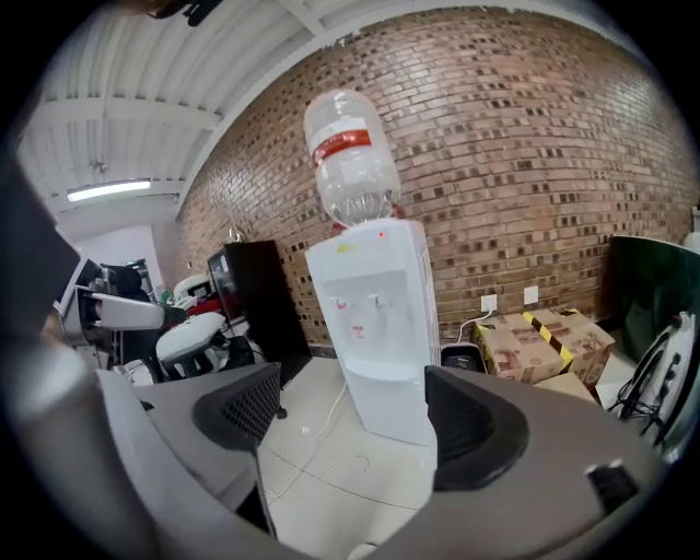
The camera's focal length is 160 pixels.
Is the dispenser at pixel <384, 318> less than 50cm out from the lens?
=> Yes.
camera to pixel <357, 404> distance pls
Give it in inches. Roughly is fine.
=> 22in.
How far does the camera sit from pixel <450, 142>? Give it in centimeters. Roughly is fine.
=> 59cm.
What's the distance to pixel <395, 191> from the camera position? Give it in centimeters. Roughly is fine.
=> 41cm.
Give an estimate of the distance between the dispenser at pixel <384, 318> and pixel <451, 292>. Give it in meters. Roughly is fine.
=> 0.61m.
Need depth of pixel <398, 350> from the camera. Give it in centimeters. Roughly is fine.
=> 42cm.
